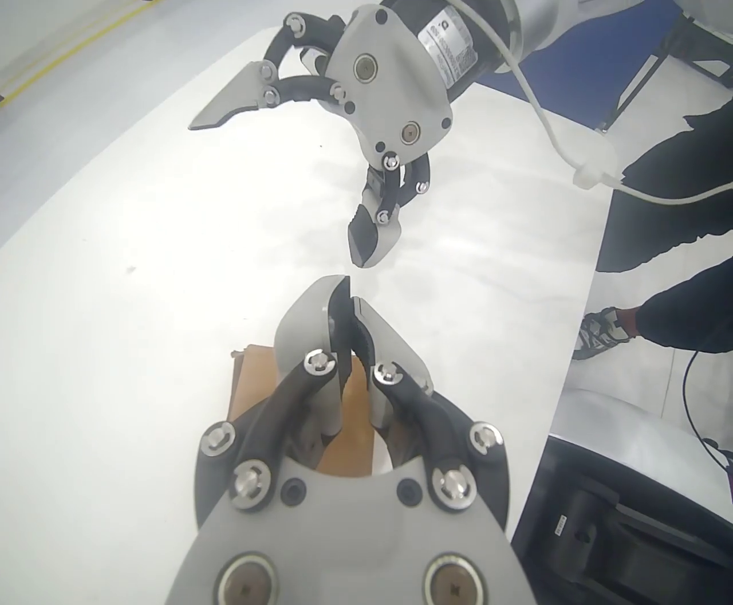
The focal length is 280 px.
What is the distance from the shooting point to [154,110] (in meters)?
0.364

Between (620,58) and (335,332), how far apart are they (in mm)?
583

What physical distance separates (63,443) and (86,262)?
180 mm

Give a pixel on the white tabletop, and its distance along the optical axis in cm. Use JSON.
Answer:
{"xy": [144, 258], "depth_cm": 27.9}

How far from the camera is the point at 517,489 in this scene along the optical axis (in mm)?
203

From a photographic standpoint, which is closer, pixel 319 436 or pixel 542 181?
pixel 319 436

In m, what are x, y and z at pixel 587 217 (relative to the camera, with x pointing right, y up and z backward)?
(0.262, 0.095, -0.296)

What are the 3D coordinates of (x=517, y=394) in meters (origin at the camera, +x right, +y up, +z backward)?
(0.138, -0.078, -0.229)

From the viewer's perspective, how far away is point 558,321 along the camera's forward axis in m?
0.253

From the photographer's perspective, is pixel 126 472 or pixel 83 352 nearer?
pixel 126 472

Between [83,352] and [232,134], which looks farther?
[232,134]

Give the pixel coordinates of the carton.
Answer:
[252,382]

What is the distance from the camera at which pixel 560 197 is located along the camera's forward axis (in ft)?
1.006

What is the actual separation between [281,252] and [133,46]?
2.776 metres

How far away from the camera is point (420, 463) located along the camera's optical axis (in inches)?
2.50

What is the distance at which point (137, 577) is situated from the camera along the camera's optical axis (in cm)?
18.1

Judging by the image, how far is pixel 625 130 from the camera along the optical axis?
1.361 metres

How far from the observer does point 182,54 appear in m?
1.674

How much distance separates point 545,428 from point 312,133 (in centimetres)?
40.4
